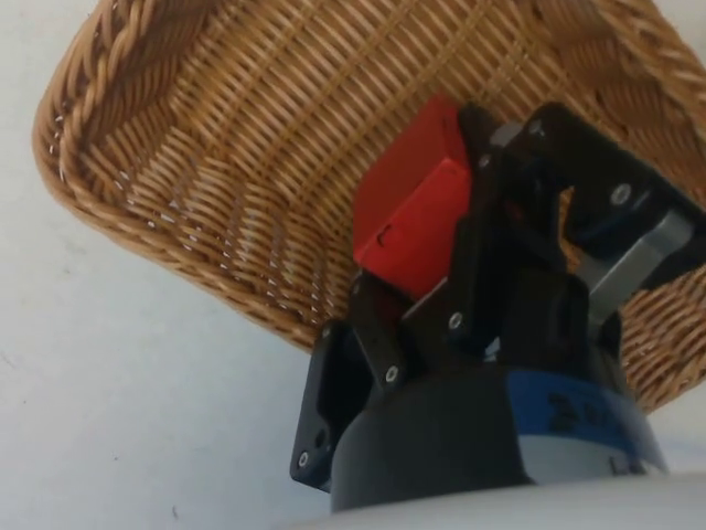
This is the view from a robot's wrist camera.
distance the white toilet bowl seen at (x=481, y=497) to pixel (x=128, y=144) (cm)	not in this picture
pixel of the basket weave	(x=143, y=165)
